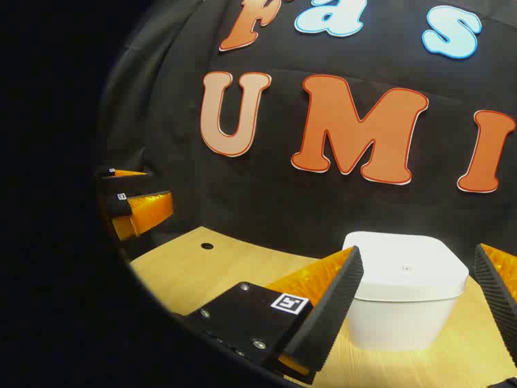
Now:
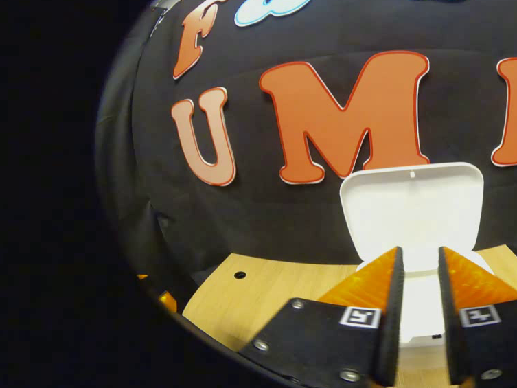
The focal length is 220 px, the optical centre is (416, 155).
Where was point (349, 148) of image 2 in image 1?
[355, 151]
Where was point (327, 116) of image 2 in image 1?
[347, 123]
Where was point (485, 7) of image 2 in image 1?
[478, 68]
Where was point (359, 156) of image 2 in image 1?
[361, 159]
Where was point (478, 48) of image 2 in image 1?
[464, 99]
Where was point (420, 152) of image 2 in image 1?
[406, 166]
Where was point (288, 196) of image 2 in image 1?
[290, 179]
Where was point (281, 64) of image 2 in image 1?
[325, 74]
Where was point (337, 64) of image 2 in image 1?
[365, 87]
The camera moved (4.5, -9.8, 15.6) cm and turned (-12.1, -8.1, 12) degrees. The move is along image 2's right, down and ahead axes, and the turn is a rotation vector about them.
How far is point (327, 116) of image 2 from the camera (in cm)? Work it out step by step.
Match in image 1: (347, 123)
Lens distortion: too large to triangulate
Estimated depth ≈ 44.6 cm
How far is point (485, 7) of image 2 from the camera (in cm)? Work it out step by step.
Match in image 1: (478, 68)
Lens distortion: too large to triangulate
Estimated depth ≈ 39.8 cm
